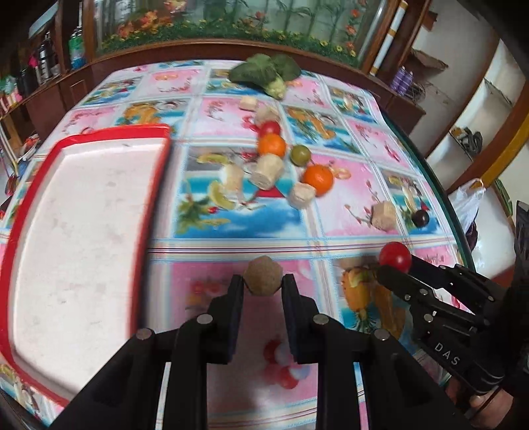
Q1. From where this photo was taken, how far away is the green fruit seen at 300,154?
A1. Approx. 22.2 centimetres.

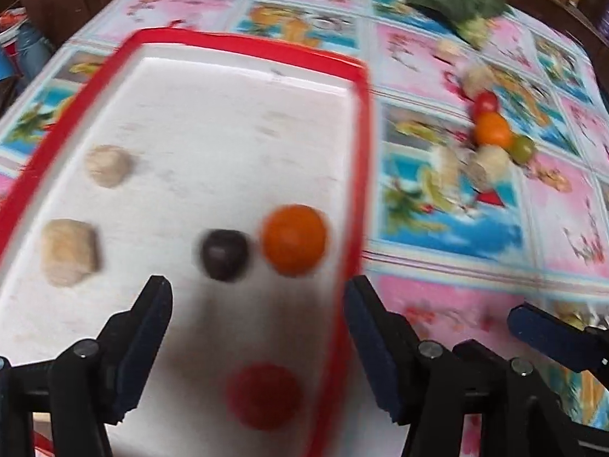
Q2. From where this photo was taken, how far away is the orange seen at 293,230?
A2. Approx. 15.8 centimetres.

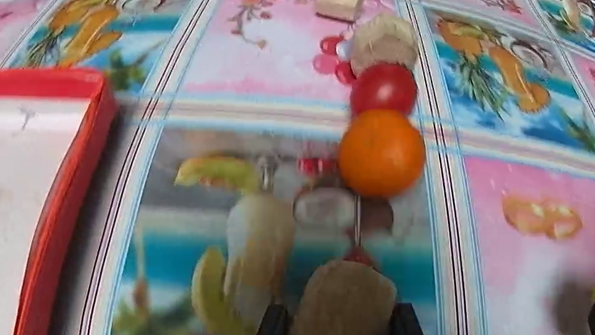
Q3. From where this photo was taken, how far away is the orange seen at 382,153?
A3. Approx. 13.4 centimetres.

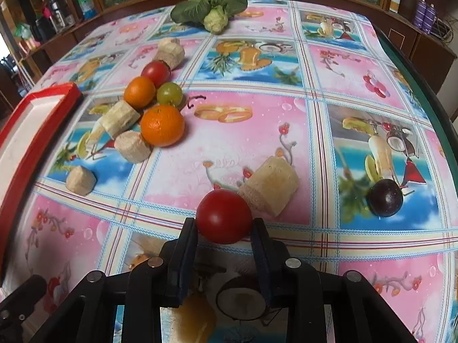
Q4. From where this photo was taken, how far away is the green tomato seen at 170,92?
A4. Approx. 17.6 centimetres.

